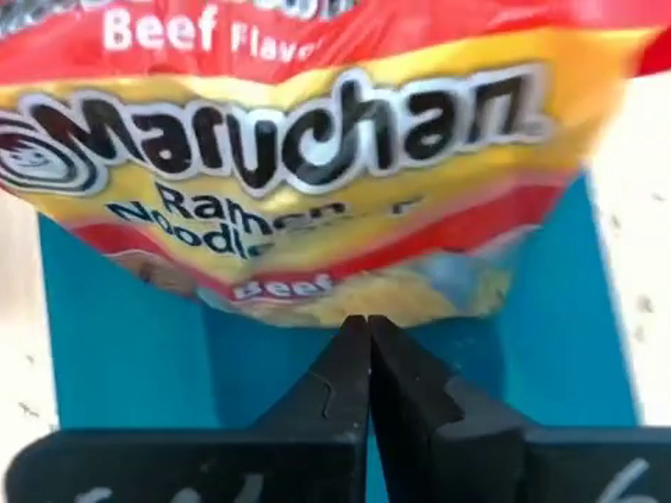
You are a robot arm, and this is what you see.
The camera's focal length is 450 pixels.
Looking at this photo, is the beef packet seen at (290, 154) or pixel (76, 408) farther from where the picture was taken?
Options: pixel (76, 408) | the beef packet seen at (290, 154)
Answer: pixel (76, 408)
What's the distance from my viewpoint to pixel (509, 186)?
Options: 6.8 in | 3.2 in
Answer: 3.2 in
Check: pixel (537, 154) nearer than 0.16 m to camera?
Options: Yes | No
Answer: Yes
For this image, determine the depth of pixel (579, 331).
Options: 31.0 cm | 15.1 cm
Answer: 15.1 cm
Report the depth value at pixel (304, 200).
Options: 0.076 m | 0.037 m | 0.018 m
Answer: 0.076 m
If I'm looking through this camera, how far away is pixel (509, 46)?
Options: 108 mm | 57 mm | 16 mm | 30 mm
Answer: 57 mm
